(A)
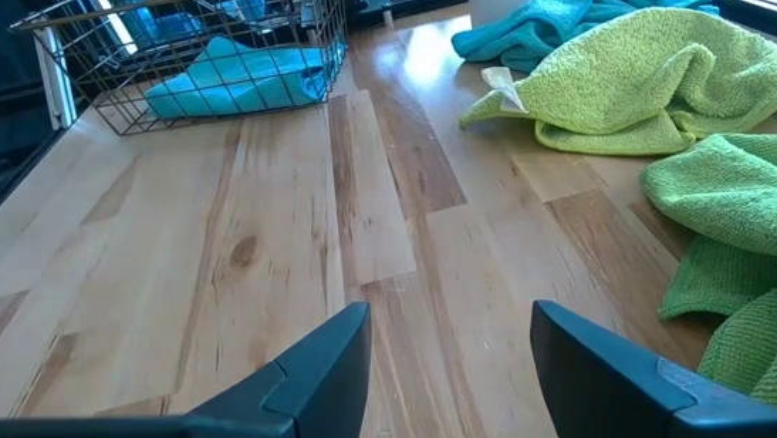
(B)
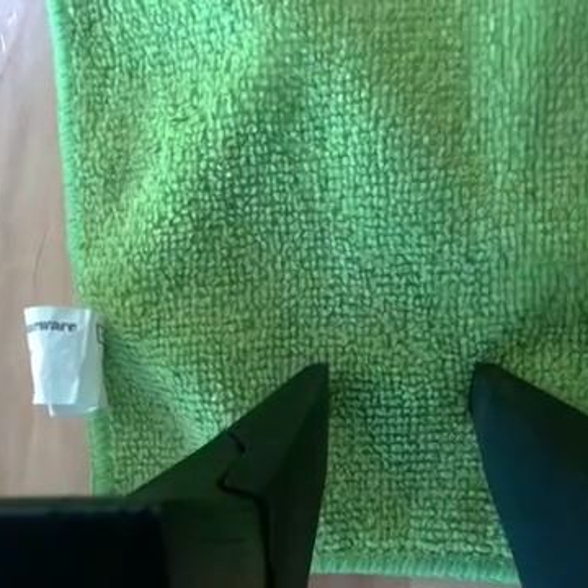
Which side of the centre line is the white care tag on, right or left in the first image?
right
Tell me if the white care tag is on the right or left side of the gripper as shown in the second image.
left
